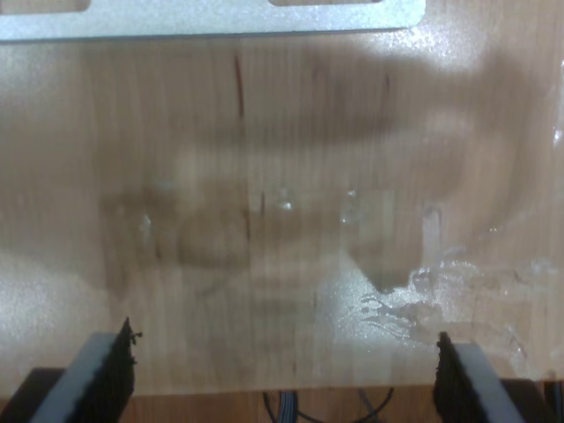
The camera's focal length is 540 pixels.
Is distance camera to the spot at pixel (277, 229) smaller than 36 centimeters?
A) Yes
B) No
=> A
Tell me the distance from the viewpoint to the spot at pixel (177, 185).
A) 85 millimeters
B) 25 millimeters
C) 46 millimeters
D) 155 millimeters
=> D
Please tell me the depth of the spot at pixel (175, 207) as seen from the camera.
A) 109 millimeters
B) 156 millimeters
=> B
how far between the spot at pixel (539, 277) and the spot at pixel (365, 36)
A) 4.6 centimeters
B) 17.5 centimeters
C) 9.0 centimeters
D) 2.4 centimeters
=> C
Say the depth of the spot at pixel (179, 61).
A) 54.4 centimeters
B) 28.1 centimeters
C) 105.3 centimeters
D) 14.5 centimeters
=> D
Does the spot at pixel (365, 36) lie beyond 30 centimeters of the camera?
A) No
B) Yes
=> A
